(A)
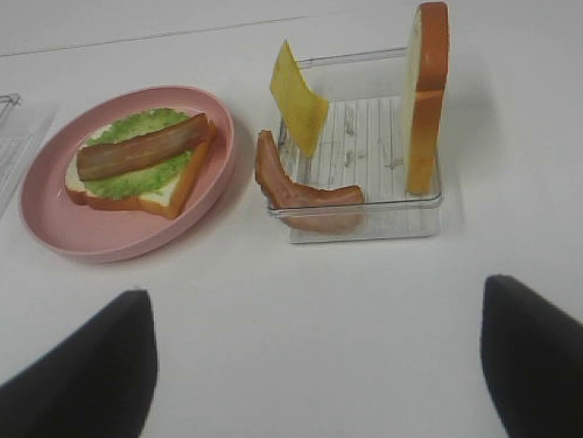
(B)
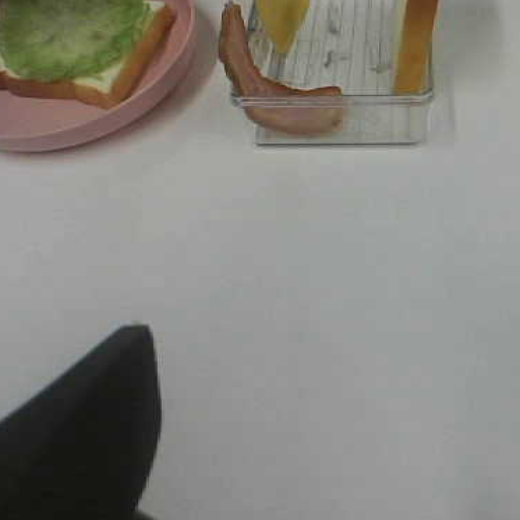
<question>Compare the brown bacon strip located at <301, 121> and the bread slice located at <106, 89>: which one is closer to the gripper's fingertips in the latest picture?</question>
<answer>the brown bacon strip</answer>
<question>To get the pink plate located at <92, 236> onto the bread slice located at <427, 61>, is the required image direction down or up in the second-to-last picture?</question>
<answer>up</answer>
